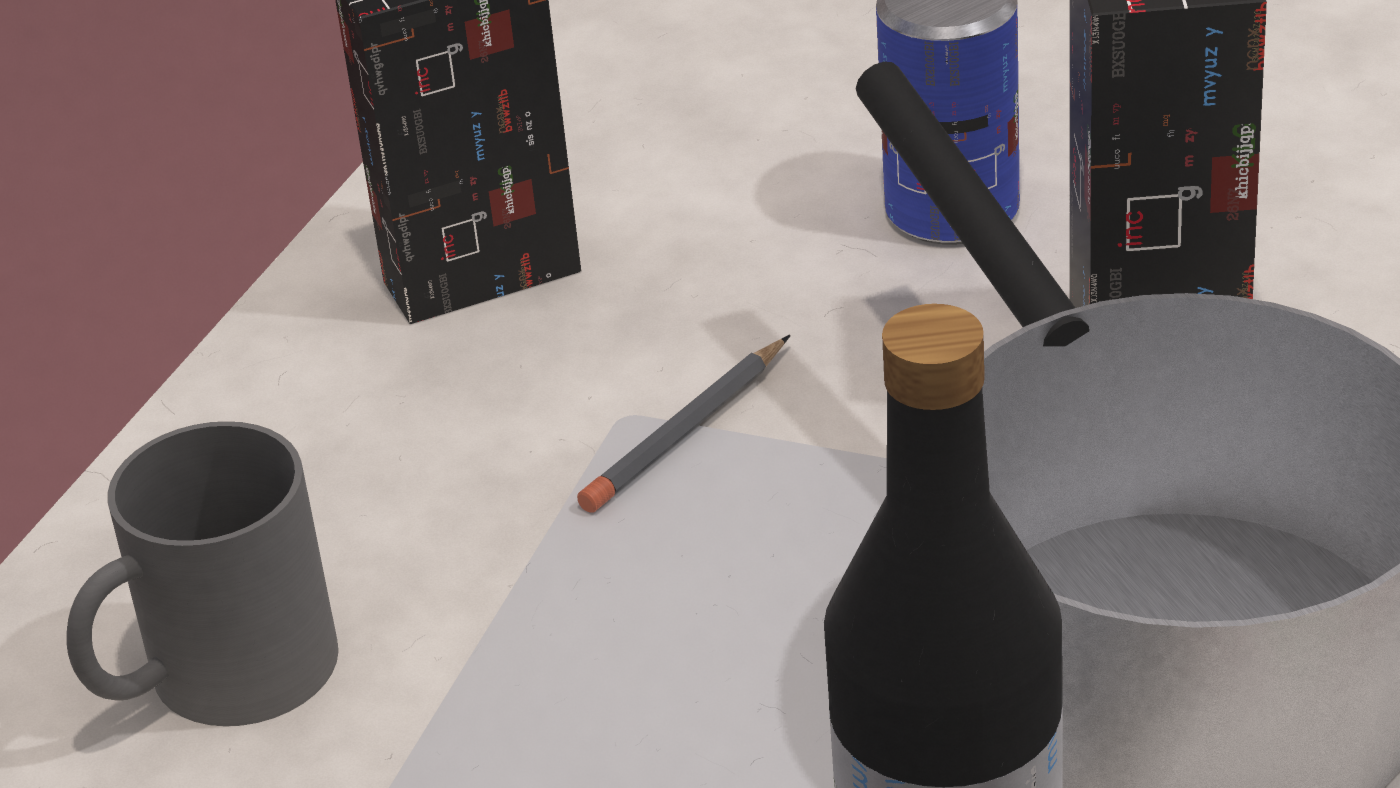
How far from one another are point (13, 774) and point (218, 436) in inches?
6.24

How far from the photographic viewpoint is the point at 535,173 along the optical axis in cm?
140.8

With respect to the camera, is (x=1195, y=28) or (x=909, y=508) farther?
(x=1195, y=28)

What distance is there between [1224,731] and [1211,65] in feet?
0.970

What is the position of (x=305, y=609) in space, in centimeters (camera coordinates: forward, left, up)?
(120.3, 15.9, -8.7)

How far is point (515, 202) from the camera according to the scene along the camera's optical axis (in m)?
1.412

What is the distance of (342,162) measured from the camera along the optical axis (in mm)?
2917

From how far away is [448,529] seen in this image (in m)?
1.304

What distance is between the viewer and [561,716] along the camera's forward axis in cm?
120.2

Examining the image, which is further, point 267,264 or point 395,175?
point 267,264

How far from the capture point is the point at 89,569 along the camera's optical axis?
4.267ft

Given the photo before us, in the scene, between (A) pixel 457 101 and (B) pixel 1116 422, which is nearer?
(B) pixel 1116 422

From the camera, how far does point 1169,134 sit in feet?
4.080

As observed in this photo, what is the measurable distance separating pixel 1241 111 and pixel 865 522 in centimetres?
23.5

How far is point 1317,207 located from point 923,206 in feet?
0.633

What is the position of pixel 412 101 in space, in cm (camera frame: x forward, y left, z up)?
(135.8, 13.1, 13.3)

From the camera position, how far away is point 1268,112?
151.8 centimetres
